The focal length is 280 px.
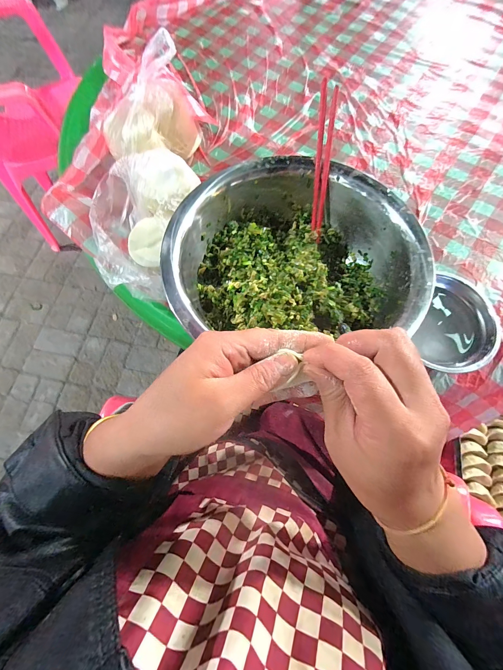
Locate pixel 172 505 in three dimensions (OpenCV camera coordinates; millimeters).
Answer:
(-88, 190, 315)

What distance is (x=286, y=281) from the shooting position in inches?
13.62

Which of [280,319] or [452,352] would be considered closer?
[280,319]

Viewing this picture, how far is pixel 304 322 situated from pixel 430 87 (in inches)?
26.12

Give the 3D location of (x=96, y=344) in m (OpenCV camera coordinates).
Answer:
(-0.613, 0.036, 1.116)

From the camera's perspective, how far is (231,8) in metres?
0.692

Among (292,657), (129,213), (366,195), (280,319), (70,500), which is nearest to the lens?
(292,657)

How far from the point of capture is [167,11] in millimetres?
664

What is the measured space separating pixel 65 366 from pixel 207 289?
989 mm

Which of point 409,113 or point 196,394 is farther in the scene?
point 409,113

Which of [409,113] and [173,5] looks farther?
[173,5]

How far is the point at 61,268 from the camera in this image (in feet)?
4.032

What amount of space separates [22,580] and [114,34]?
882 mm

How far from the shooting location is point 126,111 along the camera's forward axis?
41.7cm

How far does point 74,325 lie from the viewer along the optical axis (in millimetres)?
1144

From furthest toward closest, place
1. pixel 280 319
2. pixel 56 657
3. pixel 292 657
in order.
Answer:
pixel 280 319, pixel 292 657, pixel 56 657

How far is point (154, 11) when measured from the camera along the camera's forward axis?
0.631 m

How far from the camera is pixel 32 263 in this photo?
4.093ft

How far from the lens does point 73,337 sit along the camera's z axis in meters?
1.142

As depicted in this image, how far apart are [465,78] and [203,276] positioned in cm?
75.0

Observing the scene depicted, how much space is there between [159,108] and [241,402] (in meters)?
0.468

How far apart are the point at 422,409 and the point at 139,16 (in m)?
0.934

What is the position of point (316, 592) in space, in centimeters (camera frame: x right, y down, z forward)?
(4.9, 19.6, 21.6)
